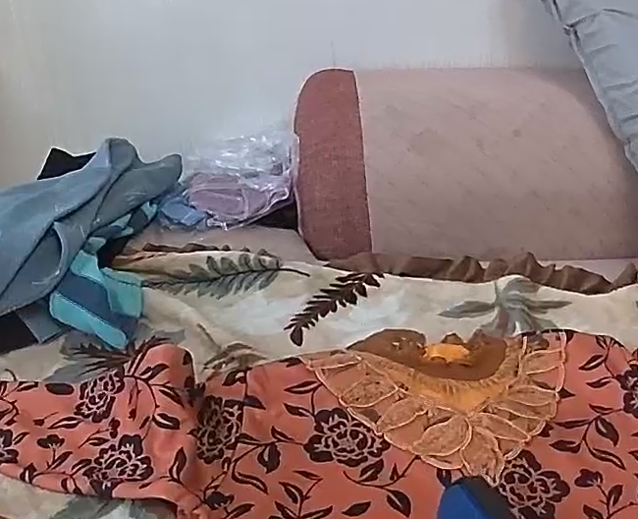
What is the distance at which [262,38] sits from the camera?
106.8cm

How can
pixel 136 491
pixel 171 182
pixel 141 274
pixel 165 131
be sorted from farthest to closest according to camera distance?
pixel 165 131, pixel 171 182, pixel 141 274, pixel 136 491

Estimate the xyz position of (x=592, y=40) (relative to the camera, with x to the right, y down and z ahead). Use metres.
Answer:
(0.442, -0.338, 0.834)

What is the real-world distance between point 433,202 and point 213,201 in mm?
334

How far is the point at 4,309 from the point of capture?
2.095 feet

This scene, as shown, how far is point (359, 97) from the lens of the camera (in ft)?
3.02

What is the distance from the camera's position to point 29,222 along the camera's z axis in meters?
0.68

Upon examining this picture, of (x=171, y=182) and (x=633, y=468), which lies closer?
(x=633, y=468)

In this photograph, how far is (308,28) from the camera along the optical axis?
3.471ft

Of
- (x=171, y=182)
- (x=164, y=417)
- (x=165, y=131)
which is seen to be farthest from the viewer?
(x=165, y=131)

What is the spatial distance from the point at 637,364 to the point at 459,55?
69.5 cm

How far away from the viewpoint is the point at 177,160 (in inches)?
38.96

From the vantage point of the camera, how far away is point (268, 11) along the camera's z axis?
3.433 feet

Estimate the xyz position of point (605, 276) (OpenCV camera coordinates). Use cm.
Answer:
(38.5, 1.5, 74.0)

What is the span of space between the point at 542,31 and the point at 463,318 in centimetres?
64.6

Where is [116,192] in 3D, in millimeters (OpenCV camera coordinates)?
(-299, -103, 861)

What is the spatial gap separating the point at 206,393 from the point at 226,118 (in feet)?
2.29

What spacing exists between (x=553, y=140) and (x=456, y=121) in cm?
15.0

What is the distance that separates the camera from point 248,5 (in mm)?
1041

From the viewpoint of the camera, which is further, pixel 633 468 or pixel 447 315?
pixel 447 315

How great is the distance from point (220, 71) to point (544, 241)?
65.5 cm

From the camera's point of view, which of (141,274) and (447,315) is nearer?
(447,315)

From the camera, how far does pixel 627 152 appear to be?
0.81 metres
